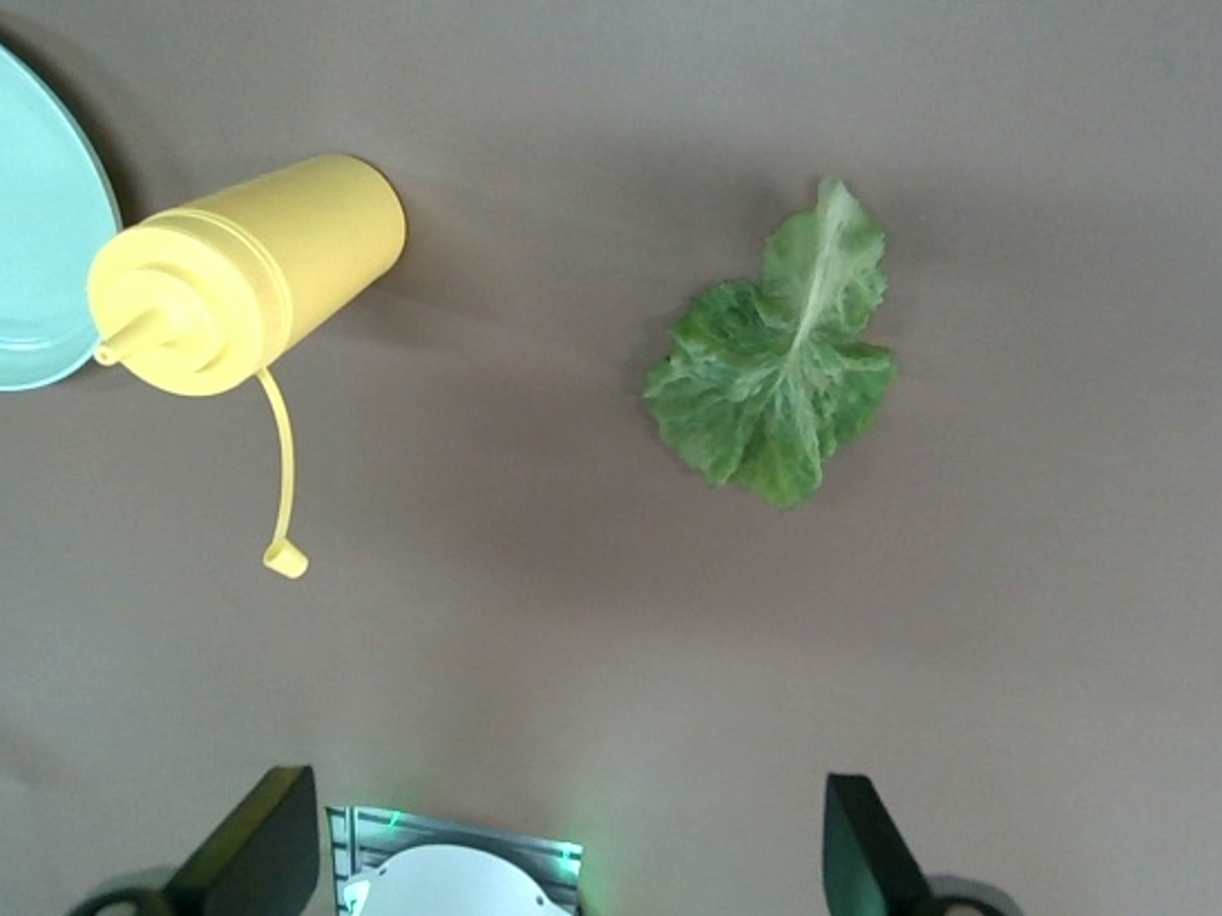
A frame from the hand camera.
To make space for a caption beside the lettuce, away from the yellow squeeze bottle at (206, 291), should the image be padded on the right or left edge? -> Right.
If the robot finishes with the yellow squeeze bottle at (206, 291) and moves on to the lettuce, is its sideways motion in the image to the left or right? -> Right.
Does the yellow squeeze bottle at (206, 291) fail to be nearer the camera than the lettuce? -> No.
